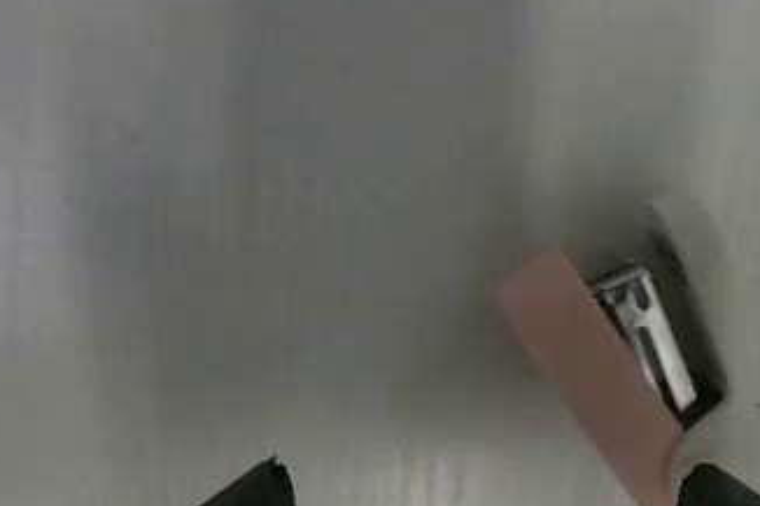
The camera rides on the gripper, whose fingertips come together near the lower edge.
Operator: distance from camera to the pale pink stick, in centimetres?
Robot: around 17 cm
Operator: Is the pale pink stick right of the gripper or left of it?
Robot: right
